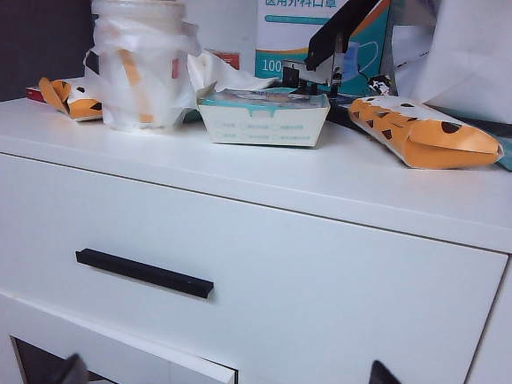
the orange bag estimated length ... 5.9 inches.
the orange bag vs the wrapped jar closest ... The orange bag.
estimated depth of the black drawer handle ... 15.1 inches.
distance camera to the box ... 14.7 inches.
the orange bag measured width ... 2.1 inches.
